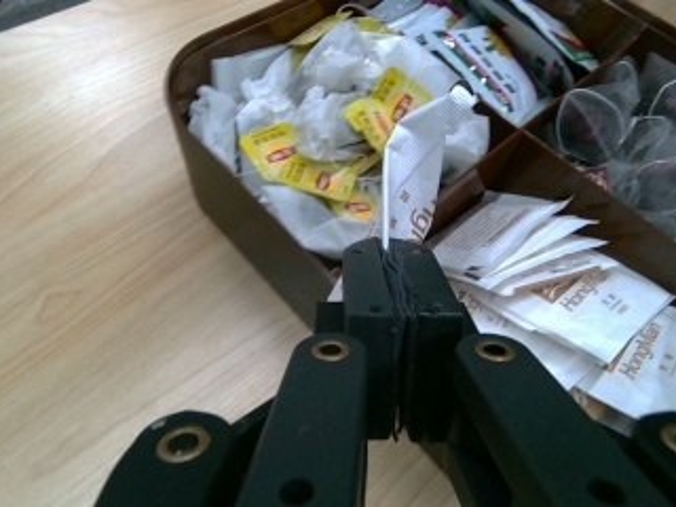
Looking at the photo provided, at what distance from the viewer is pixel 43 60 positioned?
0.288m

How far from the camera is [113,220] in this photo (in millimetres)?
232

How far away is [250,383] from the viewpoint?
7.80 inches

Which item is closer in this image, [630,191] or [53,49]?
[630,191]

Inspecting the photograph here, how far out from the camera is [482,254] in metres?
0.194

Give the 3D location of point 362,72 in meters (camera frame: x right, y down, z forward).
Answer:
(0.012, -0.091, 0.232)

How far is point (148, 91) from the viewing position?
28.1cm

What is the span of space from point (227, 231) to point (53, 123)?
0.131m

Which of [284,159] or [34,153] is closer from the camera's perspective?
[284,159]

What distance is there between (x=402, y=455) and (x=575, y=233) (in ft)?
0.423

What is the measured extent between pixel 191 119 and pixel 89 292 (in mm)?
92

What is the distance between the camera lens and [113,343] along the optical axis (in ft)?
0.660

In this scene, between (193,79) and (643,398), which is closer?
(643,398)

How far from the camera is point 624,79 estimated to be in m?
0.257

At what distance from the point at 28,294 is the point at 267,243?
0.383 feet

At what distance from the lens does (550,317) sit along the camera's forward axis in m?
0.182

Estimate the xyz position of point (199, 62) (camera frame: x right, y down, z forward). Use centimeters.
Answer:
(-6.4, -8.9, 21.3)

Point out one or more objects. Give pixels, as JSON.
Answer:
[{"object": "sachet", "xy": [419, 178]}]
